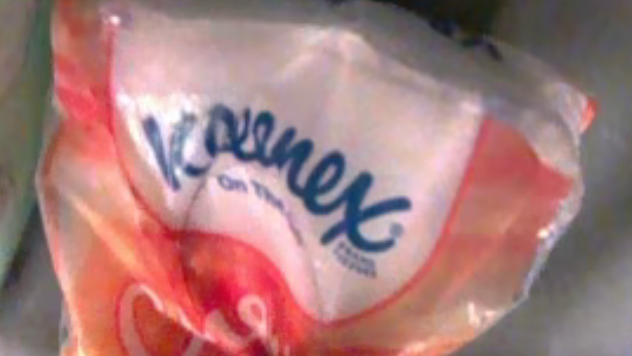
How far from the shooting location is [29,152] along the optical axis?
0.314 feet

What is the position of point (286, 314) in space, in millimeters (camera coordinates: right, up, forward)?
(-3, -14, 78)

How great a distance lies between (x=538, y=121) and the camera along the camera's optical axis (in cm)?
7.4

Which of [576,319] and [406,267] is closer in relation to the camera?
[406,267]

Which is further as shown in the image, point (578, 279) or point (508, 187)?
point (578, 279)

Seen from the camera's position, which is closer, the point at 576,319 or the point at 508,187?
the point at 508,187

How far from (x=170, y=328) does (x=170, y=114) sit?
0.089 ft

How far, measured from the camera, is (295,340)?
0.256 ft

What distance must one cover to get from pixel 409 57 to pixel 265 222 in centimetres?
2.1

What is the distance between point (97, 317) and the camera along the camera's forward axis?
0.298ft

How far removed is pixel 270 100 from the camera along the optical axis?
0.240 ft

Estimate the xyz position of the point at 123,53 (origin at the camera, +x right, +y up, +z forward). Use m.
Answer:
(-0.019, 0.013, 0.077)

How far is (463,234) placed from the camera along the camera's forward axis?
0.250 feet

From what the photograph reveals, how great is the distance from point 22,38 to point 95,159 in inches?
0.69

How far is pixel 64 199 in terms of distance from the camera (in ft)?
0.287

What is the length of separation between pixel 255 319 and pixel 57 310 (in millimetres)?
47

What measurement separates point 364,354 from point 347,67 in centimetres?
2.9

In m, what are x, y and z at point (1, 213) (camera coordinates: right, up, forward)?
(-0.040, -0.004, 0.099)

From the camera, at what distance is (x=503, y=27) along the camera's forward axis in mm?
86

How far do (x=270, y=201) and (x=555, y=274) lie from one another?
0.146 ft

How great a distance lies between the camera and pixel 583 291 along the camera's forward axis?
101 mm
